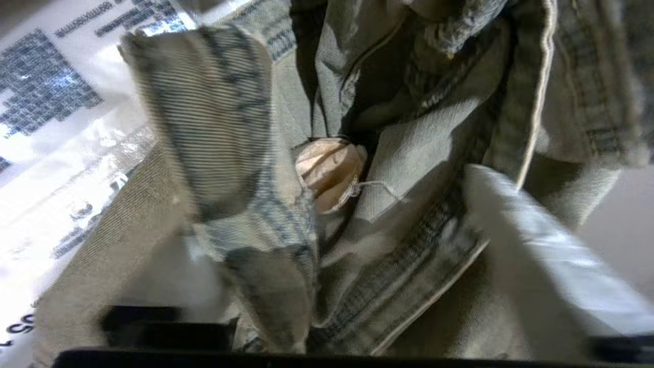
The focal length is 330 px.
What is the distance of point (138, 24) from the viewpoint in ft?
0.51

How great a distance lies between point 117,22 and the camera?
0.500ft

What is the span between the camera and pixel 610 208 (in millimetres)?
305

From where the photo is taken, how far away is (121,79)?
157 millimetres

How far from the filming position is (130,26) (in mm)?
153

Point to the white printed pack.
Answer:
(56, 102)

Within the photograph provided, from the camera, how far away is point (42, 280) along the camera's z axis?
0.17 meters
